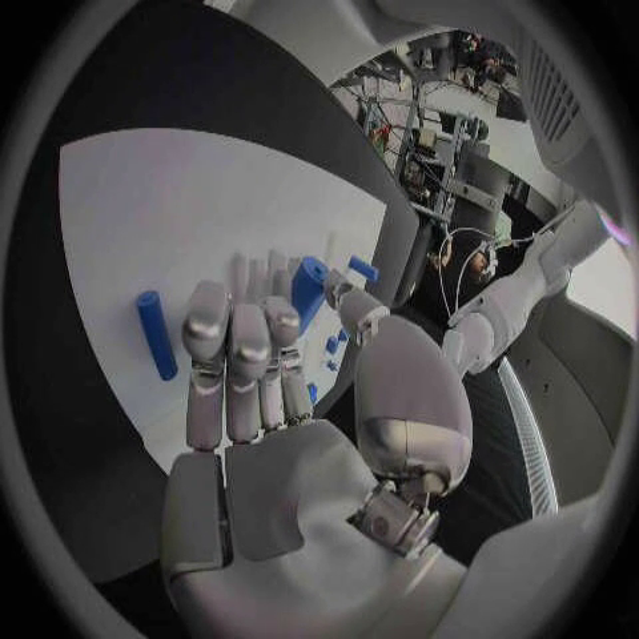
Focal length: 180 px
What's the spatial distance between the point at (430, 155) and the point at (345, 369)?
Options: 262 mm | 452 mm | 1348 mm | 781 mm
1348 mm
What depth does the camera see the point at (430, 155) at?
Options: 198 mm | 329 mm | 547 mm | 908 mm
908 mm
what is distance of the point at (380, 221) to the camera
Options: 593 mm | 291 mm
291 mm
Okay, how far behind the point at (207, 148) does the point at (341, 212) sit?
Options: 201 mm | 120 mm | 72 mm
120 mm
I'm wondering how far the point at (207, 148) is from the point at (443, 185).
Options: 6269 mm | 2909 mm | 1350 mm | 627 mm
1350 mm
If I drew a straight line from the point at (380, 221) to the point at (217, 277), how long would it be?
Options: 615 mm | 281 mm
281 mm
